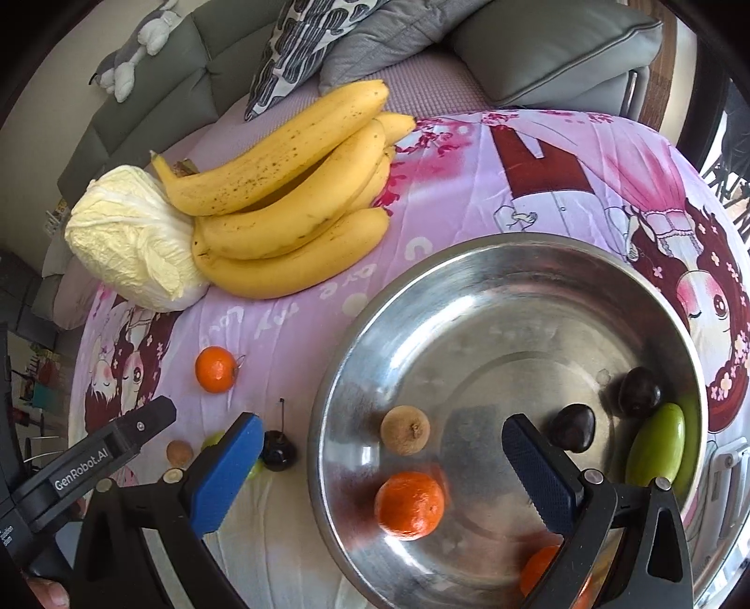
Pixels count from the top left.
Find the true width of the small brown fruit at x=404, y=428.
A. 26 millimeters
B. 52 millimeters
A
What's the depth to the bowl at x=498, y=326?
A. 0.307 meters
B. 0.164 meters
B
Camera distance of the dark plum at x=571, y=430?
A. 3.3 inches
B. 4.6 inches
B
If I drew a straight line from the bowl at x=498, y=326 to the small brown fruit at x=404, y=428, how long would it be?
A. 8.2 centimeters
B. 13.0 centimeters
A
